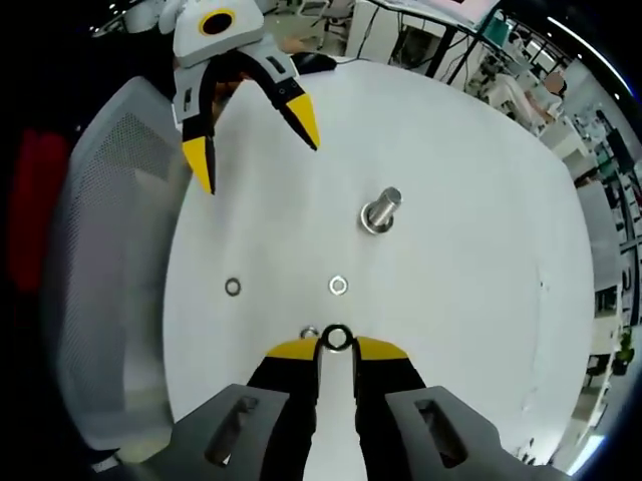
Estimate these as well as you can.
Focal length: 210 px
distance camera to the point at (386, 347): 3.6 inches
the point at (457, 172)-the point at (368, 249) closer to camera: the point at (368, 249)
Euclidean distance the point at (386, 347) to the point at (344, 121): 11.6 inches
